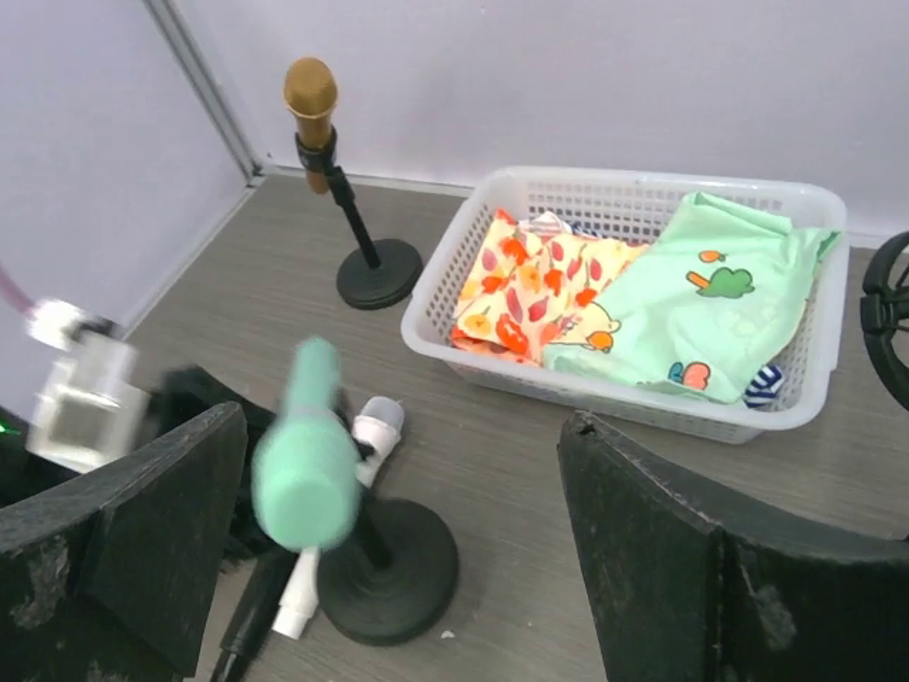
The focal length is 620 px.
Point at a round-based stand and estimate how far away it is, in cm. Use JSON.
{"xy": [382, 604], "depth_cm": 46.5}
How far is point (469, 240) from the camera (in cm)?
65.2
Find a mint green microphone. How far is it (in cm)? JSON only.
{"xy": [307, 455], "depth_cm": 26.1}
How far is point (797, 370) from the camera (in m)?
0.474
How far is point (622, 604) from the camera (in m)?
0.105
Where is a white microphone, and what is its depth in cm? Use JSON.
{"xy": [379, 419], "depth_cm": 59.6}
